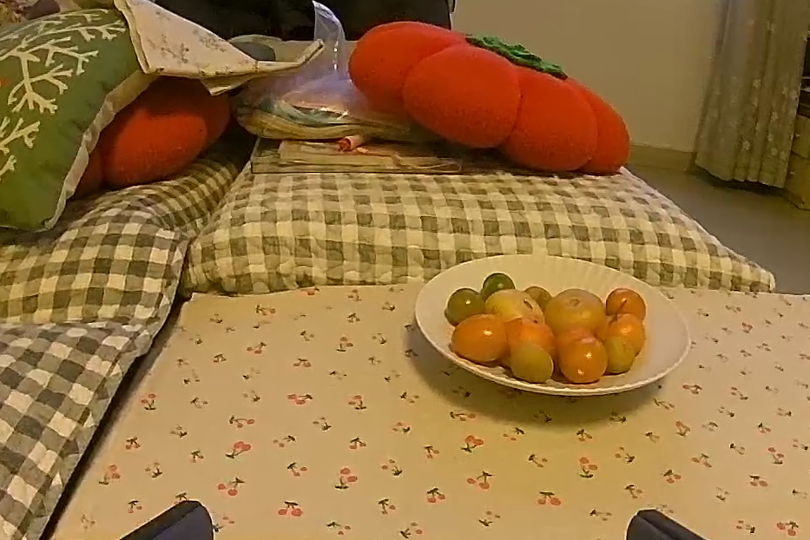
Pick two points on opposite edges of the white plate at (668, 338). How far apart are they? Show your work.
Real size ≈ 20.8 cm
Edges: (415, 307), (690, 343)
Size in pixels = √((690 - 415)² + (343 - 307)²) = 277 px
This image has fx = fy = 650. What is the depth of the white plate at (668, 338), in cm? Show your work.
Distance from the camera = focal length × real size / size in pixels = 650 × 20.8 / 277 = 48.8 cm
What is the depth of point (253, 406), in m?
0.44
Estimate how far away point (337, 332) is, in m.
0.53
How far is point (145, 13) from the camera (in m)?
0.62
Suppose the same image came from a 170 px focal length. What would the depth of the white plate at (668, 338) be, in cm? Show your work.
Distance from the camera = focal length × real size / size in pixels = 170 × 20.8 / 277 = 12.8 cm
